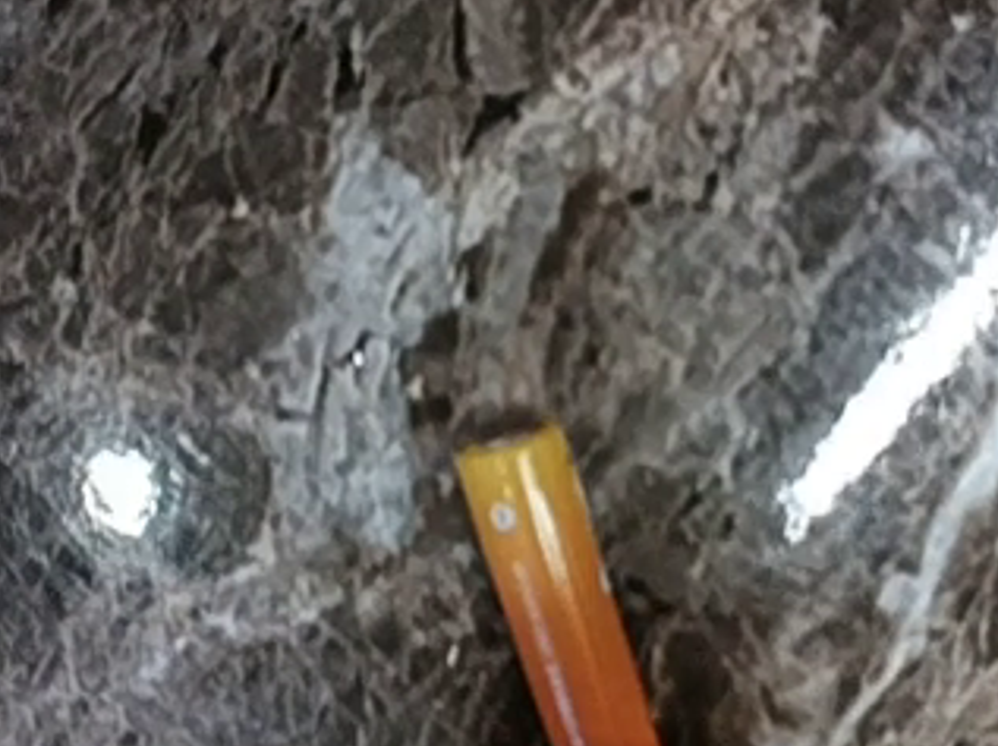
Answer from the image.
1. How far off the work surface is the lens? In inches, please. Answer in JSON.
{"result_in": 4.0}
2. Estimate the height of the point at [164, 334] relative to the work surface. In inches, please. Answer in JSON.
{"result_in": 0.0}
